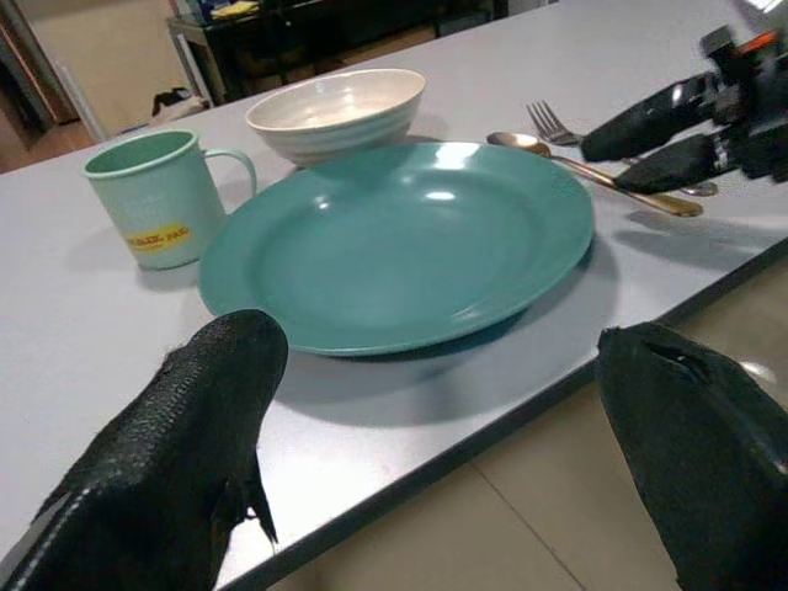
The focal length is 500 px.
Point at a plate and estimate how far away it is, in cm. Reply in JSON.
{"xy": [406, 246], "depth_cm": 31.6}
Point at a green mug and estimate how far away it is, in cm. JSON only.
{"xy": [152, 181], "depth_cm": 31.5}
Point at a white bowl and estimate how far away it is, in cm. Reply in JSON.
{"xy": [326, 101], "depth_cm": 48.3}
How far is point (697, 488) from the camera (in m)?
0.068
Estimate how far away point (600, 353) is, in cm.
9.9
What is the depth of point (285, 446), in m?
0.218
